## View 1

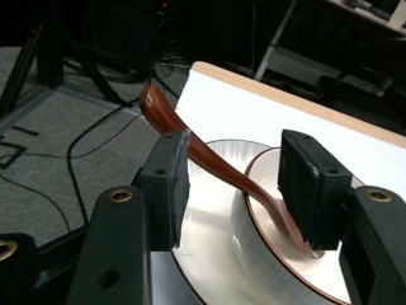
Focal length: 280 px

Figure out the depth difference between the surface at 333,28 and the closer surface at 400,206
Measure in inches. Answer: 70.4 inches
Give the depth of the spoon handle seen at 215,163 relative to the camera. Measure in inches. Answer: 4.7 inches
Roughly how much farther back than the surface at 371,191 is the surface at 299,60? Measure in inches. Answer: 62.6 inches
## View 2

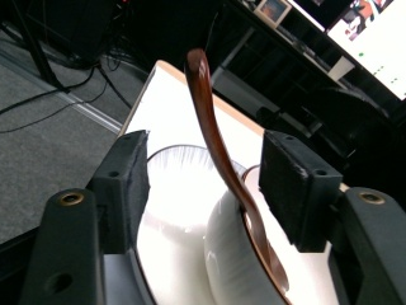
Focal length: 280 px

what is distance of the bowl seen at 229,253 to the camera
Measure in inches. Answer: 5.2 inches
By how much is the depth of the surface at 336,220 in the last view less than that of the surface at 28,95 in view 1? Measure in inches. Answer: 45.8 inches
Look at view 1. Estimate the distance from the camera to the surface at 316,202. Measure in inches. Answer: 3.2 inches
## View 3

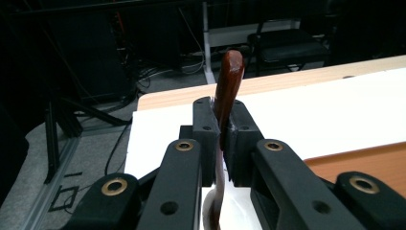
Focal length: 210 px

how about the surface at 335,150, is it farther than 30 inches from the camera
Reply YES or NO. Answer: NO
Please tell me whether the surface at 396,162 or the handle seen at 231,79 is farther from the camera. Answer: The surface at 396,162
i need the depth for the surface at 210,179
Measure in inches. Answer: 3.3 inches
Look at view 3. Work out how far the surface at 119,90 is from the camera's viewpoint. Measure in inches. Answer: 61.7 inches
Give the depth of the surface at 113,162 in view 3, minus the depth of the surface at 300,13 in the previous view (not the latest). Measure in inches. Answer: -13.9 inches
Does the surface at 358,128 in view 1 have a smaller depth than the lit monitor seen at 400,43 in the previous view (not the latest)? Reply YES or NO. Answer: YES
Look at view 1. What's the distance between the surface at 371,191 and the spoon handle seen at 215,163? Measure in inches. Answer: 2.4 inches
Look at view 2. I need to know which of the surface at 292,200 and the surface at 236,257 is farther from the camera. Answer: The surface at 236,257
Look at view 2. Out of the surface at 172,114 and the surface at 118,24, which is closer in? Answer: The surface at 172,114
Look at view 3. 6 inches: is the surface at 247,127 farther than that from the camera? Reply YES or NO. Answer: NO
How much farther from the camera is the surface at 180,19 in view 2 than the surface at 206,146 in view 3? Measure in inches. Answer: 59.3 inches
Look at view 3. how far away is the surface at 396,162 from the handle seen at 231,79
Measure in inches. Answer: 14.6 inches
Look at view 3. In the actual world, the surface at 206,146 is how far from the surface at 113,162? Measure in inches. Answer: 49.0 inches
